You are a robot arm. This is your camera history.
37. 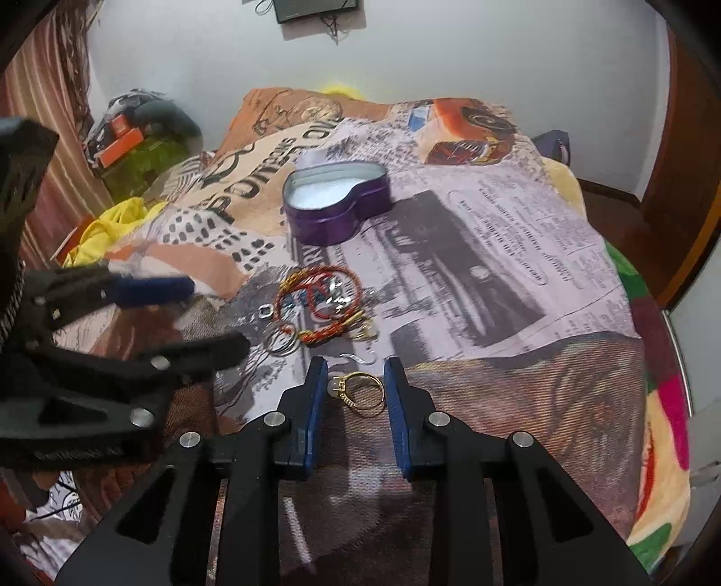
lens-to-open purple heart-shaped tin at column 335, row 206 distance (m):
0.198
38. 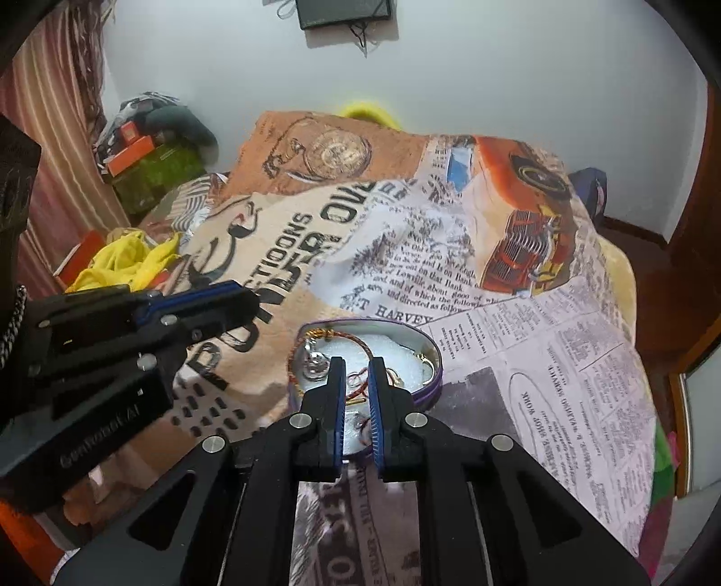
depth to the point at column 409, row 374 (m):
0.170
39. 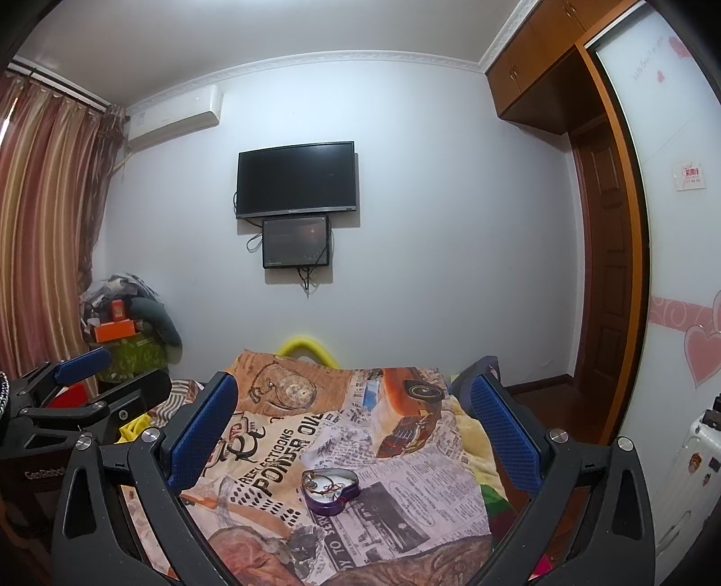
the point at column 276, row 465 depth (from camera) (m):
0.443
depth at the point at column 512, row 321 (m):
1.675
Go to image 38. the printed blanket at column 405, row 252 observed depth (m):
0.267
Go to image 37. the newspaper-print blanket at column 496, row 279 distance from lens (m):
0.161
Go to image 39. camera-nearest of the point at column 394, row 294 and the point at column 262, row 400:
point at column 262, row 400
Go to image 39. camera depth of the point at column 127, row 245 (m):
1.609
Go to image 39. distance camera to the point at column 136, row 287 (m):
1.455
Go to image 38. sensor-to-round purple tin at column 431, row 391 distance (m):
0.157
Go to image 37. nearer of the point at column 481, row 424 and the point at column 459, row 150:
point at column 481, row 424
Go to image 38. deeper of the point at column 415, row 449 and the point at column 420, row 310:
point at column 420, row 310
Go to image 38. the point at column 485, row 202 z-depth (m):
0.404
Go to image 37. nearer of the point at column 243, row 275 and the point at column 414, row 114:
point at column 243, row 275
